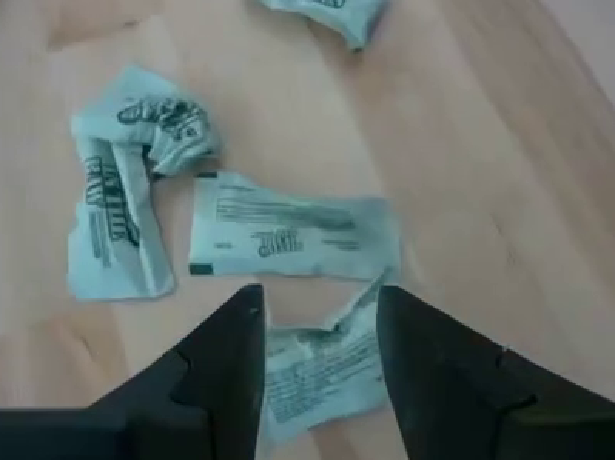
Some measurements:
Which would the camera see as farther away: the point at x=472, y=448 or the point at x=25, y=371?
the point at x=25, y=371

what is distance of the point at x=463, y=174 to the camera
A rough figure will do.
16 cm

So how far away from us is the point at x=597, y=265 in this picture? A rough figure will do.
15 cm

